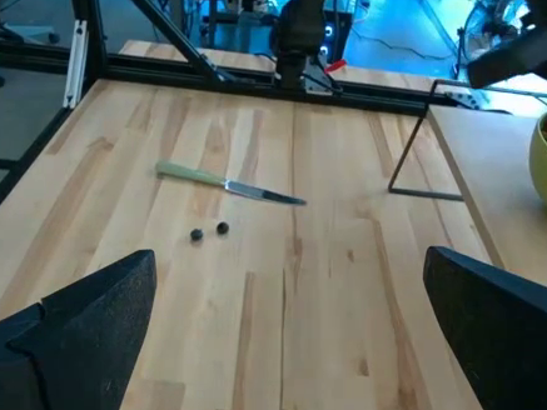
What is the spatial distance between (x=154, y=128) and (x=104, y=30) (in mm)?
267

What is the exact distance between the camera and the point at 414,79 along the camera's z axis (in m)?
0.901

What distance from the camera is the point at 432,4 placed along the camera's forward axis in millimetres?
3565

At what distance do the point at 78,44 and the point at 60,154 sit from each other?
0.222 meters

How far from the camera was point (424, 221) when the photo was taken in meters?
0.574

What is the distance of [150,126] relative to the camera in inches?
25.91

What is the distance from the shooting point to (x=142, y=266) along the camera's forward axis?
0.310ft

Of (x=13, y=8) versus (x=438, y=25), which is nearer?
(x=13, y=8)

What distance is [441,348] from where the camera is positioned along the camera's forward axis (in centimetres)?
43.4

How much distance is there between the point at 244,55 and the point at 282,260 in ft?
1.791

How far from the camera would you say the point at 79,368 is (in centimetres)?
7.0

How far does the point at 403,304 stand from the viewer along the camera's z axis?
469mm

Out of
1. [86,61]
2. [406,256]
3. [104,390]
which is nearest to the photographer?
[104,390]

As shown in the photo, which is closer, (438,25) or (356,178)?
(356,178)

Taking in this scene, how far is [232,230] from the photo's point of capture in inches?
20.44

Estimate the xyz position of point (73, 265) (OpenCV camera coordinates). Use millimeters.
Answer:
(-226, 68, 450)

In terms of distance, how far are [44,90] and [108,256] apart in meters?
2.124

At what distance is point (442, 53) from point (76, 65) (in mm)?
2878

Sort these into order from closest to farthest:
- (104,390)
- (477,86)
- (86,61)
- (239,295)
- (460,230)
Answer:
1. (104,390)
2. (477,86)
3. (239,295)
4. (460,230)
5. (86,61)

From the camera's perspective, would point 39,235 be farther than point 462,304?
Yes

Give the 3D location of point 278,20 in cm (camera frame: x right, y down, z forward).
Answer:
(0.8, -31.7, 69.4)

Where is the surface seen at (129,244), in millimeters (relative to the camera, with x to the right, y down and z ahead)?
(-173, 47, 482)

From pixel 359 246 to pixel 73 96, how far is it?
0.529 meters
